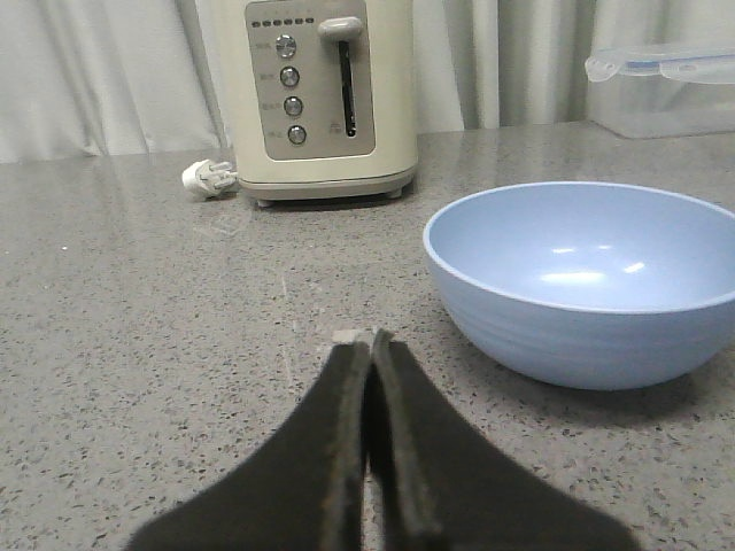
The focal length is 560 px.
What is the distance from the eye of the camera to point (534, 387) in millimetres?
236

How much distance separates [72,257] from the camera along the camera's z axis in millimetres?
402

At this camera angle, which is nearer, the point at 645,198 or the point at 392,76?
the point at 645,198

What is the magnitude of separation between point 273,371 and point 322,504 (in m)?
0.20

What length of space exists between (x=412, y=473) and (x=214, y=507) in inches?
0.89

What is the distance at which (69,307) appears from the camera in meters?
0.33

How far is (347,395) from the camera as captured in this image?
0.293 ft

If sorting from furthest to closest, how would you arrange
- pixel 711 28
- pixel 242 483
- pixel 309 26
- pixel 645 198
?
pixel 711 28 > pixel 309 26 > pixel 645 198 > pixel 242 483

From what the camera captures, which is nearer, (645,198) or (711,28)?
(645,198)

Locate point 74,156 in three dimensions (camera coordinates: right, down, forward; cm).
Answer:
(-35.7, -11.3, 68.9)

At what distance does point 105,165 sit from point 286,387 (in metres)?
0.50

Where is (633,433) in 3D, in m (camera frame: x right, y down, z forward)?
(0.097, 0.067, 0.209)

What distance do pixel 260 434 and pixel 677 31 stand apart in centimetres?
68.5

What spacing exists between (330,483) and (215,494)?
0.01 meters

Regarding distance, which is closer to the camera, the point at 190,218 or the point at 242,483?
the point at 242,483

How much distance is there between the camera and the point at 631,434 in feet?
0.68

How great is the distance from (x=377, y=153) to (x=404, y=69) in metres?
0.06

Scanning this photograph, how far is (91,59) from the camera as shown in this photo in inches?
25.38

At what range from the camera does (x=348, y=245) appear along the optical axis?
0.38 meters

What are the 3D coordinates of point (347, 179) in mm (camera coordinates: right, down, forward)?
(-16, -54, 431)

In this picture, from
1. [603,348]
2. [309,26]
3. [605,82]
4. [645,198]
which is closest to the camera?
[603,348]

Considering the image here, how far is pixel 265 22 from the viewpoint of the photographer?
0.39m

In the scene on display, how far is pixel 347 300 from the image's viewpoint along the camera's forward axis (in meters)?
0.32
